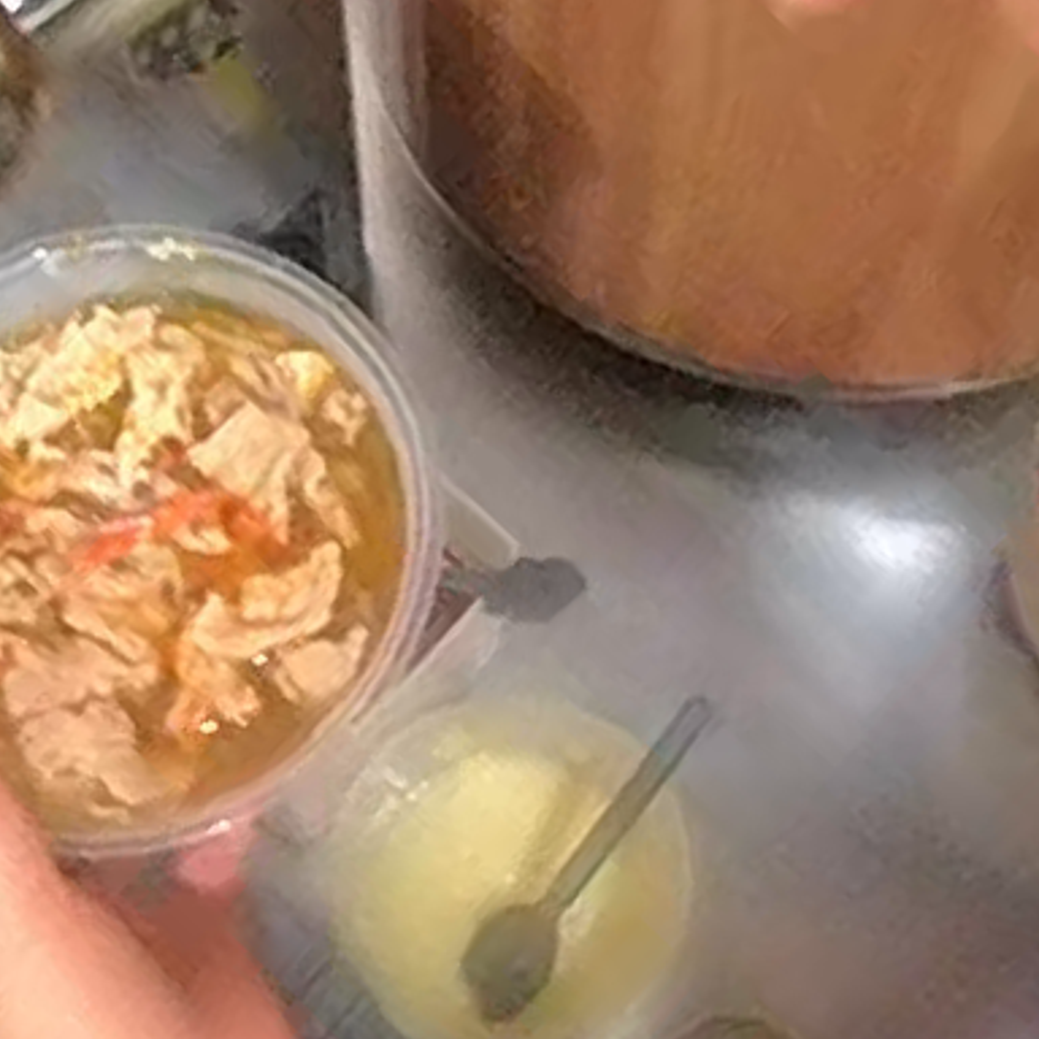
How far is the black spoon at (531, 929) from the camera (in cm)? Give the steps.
Opposite edges: (696, 695), (491, 1024)
True size across the view ≈ 12.4 cm
Size in the image = sqrt((696 - 491)^2 + (1024 - 695)^2) = 388 px
Focal length ≈ 1660 px
Distance from the camera = focal length * true size / size in the image = 1660 * 12.4 / 388 = 53.1 cm
